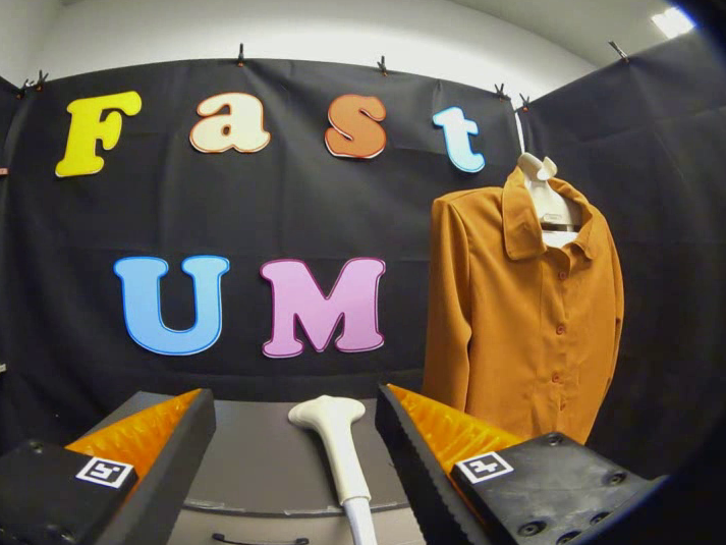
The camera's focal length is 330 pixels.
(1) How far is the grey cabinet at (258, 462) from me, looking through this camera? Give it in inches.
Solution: ~14.4 inches.
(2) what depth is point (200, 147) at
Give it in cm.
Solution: ~80.2 centimeters.
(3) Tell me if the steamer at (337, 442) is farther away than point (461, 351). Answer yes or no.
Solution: No.
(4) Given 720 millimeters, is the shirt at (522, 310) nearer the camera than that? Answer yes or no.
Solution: Yes.
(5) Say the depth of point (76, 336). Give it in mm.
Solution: ~707 millimeters.
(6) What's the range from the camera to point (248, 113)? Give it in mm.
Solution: ~843 millimeters.
